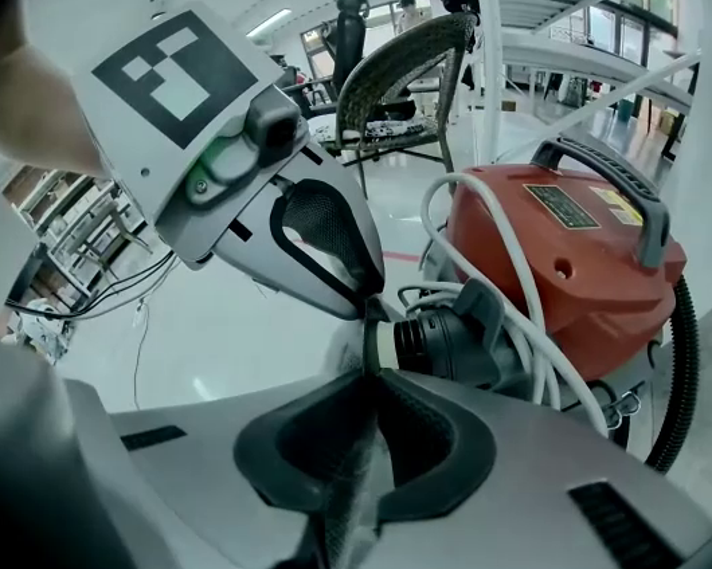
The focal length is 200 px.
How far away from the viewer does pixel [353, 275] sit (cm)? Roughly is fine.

15 centimetres.

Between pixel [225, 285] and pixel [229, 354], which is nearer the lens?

Pixel [229, 354].

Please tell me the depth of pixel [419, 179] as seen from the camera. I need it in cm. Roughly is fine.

97 centimetres.

